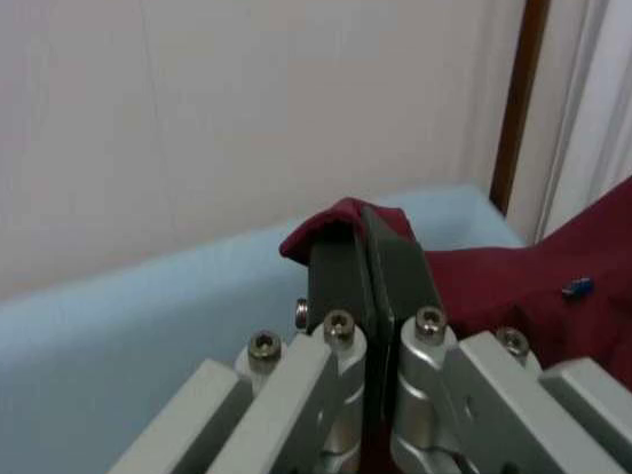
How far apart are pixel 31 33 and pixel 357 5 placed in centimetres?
48.8

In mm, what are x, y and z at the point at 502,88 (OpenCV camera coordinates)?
(441, -264, 872)

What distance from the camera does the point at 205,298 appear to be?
0.502 metres

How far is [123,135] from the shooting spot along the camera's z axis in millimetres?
571

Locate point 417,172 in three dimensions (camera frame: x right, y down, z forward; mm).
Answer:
(231, -111, 851)

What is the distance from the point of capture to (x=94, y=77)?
1.734 feet

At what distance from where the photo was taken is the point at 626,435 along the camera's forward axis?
0.208ft

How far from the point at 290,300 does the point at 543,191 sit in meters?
1.033

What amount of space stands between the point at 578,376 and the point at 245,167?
0.637 m

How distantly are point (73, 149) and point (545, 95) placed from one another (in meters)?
1.134

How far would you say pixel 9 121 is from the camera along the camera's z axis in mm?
505

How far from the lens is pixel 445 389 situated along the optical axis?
86 millimetres

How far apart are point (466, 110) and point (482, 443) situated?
87.2cm

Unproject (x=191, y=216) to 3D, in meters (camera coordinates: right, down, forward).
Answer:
(-0.223, -0.027, 0.665)

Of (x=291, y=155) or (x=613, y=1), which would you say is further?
(x=613, y=1)

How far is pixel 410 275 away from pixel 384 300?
0.042 feet

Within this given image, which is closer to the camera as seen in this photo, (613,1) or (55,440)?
(55,440)

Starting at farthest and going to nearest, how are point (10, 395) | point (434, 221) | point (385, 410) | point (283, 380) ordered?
point (434, 221) → point (10, 395) → point (385, 410) → point (283, 380)

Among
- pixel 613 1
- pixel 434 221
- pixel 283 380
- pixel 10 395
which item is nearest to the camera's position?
pixel 283 380

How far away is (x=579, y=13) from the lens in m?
0.968

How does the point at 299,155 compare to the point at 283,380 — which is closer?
the point at 283,380

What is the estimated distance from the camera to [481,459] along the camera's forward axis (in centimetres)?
7.6

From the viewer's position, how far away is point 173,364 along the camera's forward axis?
1.654 feet
